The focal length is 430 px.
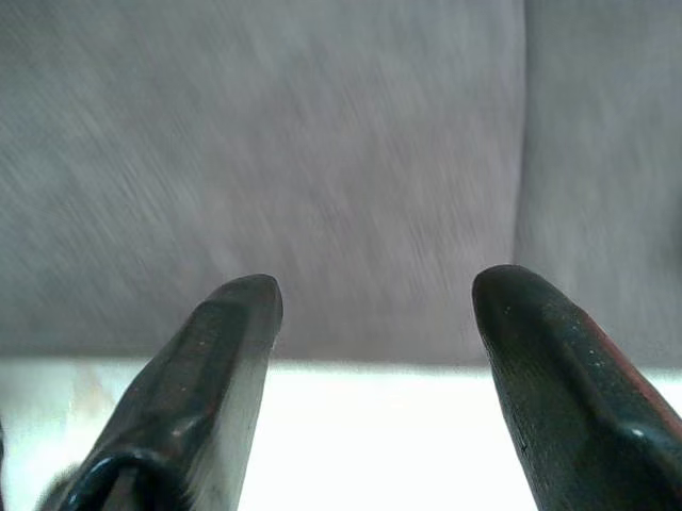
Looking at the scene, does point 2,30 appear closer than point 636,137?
Yes

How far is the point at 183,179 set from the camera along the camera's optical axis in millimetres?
216

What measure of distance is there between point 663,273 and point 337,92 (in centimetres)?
26.1

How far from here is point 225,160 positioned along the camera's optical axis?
0.720ft

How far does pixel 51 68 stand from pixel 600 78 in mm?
323

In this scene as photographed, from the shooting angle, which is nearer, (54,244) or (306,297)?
(54,244)

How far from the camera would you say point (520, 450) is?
0.250ft

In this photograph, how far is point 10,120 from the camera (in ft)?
0.648

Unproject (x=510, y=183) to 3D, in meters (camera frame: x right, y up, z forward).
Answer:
(0.109, 0.041, 0.276)

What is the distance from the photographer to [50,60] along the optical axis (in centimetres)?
19.9

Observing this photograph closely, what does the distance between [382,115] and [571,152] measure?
0.138 meters

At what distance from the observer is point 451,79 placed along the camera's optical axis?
25.2 cm

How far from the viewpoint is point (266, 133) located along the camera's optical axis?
22.3cm

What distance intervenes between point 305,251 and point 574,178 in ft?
0.614

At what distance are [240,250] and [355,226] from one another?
65 millimetres

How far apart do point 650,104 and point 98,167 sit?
340 mm

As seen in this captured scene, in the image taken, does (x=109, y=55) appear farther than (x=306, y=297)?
No

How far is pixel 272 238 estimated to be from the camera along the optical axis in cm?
23.3

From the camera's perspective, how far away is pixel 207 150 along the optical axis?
0.710ft

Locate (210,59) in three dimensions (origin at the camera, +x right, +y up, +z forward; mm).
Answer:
(-66, 94, 214)

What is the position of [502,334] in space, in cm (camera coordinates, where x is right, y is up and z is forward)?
(3.1, -1.7, 8.2)
